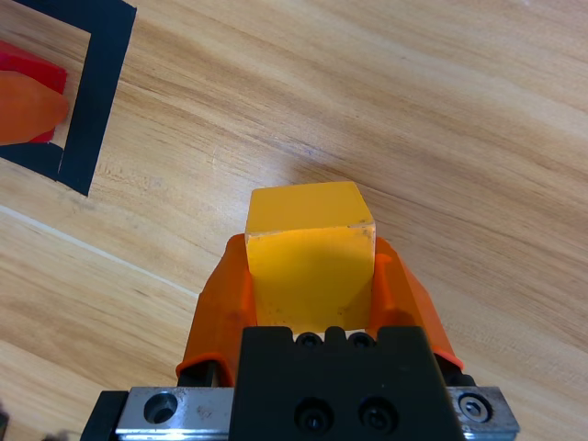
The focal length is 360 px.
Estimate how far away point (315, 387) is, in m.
0.069
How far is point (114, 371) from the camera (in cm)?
23.0
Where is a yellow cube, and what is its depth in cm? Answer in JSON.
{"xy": [310, 231], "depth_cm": 11.0}
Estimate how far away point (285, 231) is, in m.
0.110
